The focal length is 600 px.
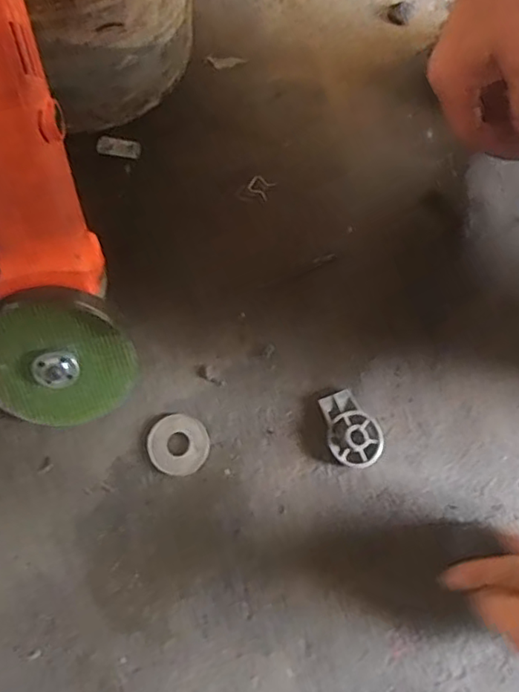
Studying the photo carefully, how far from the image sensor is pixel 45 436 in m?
0.444

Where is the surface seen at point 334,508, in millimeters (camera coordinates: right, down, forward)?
(53, 111, 444)

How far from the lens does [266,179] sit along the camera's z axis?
0.518 m

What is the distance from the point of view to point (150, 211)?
0.502 meters

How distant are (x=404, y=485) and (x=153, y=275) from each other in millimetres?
250

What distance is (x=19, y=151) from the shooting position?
0.340 meters

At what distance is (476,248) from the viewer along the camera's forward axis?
505 mm

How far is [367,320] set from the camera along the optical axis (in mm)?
480

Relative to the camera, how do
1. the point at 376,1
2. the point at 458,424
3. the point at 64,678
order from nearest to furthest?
the point at 64,678
the point at 458,424
the point at 376,1

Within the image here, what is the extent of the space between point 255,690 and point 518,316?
1.086 ft

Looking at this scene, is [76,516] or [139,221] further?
[139,221]

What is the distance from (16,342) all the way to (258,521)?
206 mm

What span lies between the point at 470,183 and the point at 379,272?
128 mm

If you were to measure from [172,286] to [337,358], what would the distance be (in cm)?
14.4

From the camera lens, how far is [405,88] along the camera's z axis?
21.43 inches

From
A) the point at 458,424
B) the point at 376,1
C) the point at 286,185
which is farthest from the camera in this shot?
the point at 376,1

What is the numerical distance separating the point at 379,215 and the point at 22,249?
0.289 m

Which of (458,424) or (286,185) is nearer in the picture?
(458,424)

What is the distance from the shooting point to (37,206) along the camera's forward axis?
0.362 m

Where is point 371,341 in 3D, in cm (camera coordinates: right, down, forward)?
(8.9, -0.7, 47.7)

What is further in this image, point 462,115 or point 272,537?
point 272,537

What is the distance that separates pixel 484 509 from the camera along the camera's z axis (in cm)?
44.8

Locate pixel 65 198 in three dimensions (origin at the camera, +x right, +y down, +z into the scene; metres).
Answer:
(-0.124, -0.096, 0.373)
